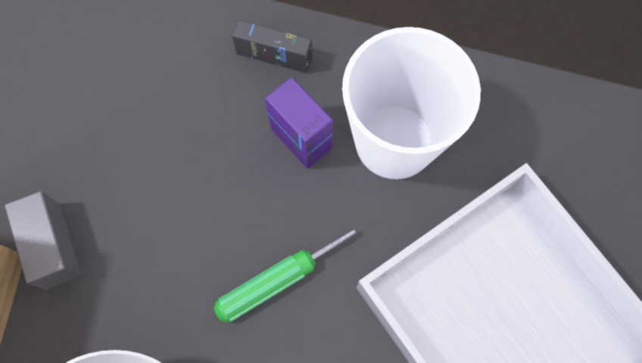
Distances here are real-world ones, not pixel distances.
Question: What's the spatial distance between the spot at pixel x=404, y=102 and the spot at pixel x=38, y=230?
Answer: about 240 millimetres

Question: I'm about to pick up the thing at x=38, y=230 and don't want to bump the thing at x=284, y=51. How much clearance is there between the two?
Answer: about 153 millimetres

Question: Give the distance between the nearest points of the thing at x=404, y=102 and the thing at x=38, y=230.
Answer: about 185 millimetres

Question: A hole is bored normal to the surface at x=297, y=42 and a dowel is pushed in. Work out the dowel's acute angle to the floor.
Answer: about 90 deg

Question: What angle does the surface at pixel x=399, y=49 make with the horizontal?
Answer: about 82 deg

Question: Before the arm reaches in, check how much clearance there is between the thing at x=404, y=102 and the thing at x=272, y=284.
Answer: about 40 millimetres

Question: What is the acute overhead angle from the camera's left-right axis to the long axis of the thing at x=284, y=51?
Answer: about 17 deg

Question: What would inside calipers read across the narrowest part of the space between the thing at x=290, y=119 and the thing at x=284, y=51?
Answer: about 28 millimetres

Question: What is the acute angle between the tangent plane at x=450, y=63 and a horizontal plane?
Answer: about 82 deg

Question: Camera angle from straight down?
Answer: about 17 deg

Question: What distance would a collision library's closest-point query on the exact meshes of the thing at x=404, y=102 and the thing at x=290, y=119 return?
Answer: about 9 millimetres

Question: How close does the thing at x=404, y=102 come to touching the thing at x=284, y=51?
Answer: about 46 millimetres

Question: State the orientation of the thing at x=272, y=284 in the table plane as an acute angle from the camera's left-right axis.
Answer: about 32 deg

